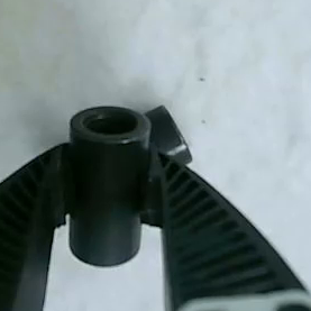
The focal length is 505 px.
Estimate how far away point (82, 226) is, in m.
0.13
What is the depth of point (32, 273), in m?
0.09
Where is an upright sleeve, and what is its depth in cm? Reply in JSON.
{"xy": [107, 211], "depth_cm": 12.3}
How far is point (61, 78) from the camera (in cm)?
14.2
